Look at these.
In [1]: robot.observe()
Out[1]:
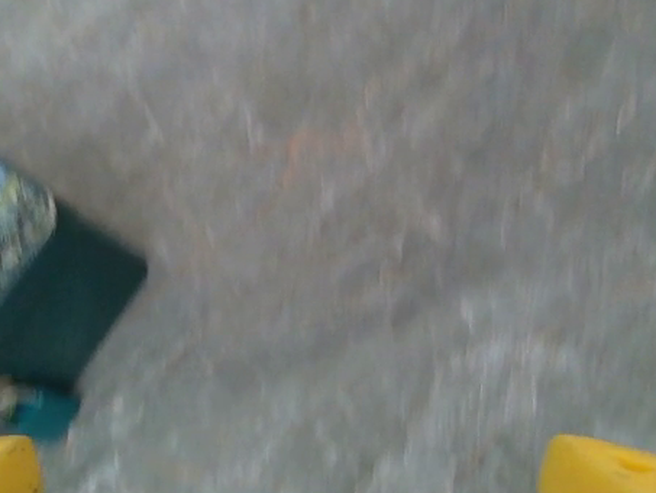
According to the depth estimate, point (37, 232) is 8.2 inches from the camera.
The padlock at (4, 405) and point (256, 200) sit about 5.7 inches from each other.
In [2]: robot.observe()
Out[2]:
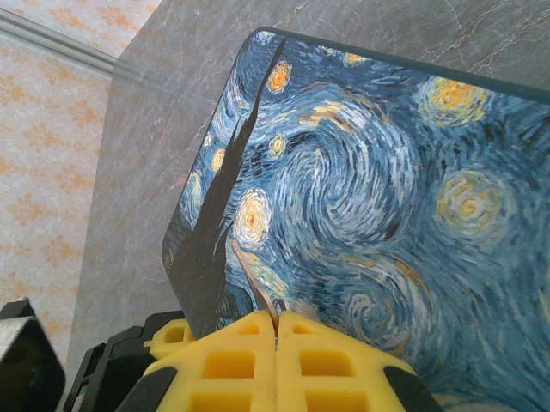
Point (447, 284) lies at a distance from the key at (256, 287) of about 2.4 inches.
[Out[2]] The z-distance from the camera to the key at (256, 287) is 4.6 inches.
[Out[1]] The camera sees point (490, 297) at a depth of 9.4 inches.
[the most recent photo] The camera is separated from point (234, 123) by 5.4 inches.
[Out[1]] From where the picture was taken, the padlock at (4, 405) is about 8.9 inches away.
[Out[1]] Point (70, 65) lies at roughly 13.5 inches from the camera.
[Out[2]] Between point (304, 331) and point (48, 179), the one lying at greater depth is point (48, 179).
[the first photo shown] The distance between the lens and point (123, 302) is 10.6 inches.
